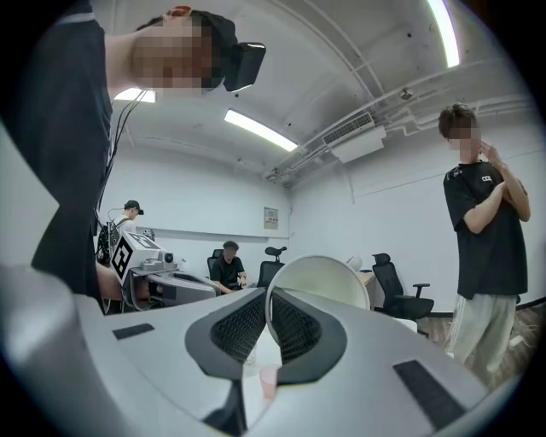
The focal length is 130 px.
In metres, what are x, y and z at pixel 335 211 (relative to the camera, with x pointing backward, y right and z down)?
(-2.599, 1.432, -0.298)

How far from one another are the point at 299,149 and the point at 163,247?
10.367 feet

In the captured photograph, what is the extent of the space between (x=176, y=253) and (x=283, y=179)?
322.0cm

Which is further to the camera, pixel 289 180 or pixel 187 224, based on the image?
pixel 289 180

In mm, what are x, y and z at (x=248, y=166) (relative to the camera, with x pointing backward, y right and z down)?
(-3052, -513, -1479)

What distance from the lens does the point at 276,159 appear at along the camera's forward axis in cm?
304.7

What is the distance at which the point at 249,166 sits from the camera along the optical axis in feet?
10.12

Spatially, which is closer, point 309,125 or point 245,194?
point 309,125

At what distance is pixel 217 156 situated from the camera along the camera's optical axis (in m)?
2.61

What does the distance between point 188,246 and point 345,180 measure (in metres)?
3.46

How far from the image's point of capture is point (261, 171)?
3257 millimetres

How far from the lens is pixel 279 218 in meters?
3.56

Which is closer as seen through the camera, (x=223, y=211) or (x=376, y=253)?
(x=376, y=253)

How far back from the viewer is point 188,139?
2.01 m

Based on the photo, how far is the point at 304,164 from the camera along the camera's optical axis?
2.86m

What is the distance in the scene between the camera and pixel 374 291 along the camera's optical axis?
1733 mm

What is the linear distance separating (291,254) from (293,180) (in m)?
2.13
